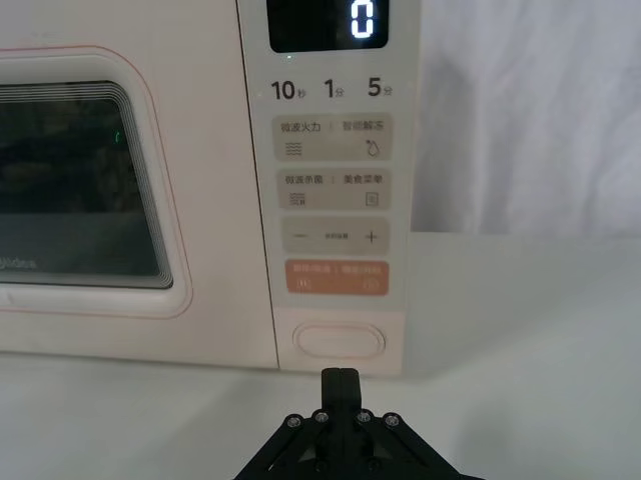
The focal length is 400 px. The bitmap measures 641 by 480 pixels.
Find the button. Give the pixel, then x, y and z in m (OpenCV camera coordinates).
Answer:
(340, 340), at (0.013, 0.061, 0.247)

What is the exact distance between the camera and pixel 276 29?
17.3cm

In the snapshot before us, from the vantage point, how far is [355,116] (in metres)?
0.19

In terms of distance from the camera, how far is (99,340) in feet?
0.90

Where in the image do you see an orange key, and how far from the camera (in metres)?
(338,278), 0.227 metres

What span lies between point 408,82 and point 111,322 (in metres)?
0.24

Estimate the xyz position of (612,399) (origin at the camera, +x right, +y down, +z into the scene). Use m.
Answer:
(0.188, 0.101, 0.250)

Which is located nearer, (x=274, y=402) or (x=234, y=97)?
(x=234, y=97)

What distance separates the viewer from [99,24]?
0.18 meters

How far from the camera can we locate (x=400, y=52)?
172mm

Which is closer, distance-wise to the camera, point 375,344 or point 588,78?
point 375,344

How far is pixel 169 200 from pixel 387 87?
0.13 metres

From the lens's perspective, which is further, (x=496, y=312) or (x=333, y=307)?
(x=496, y=312)

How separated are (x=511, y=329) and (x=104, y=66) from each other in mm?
326

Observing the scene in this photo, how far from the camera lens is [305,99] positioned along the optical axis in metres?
0.18

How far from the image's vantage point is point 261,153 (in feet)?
0.66

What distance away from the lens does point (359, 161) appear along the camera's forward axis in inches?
7.69

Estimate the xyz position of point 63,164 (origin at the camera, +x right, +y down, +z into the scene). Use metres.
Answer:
(-0.147, -0.045, 0.224)

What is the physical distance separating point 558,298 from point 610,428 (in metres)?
0.14
